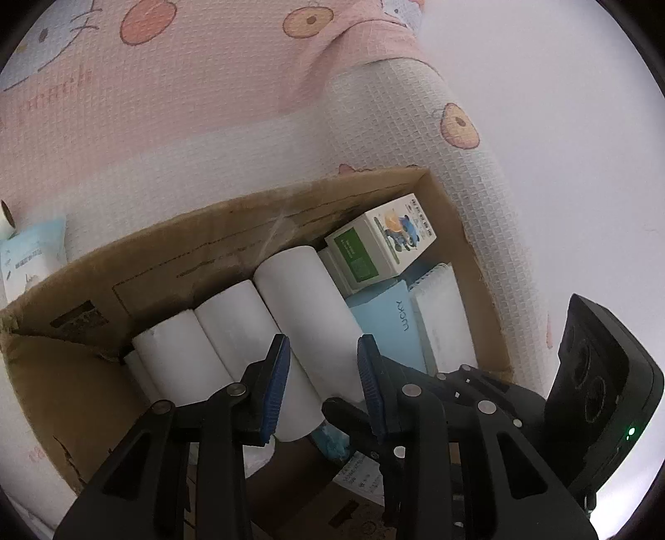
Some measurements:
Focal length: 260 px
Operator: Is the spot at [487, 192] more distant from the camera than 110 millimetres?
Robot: yes
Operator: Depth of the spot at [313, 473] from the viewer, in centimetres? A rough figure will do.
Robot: 22 centimetres or so.
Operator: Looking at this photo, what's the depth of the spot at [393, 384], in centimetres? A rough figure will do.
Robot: Around 8 centimetres.
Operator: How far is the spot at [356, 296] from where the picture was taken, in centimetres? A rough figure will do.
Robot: That's 19 centimetres.
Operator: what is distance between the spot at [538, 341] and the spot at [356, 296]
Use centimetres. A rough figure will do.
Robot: My estimate is 22 centimetres.
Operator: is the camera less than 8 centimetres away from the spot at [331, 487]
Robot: no
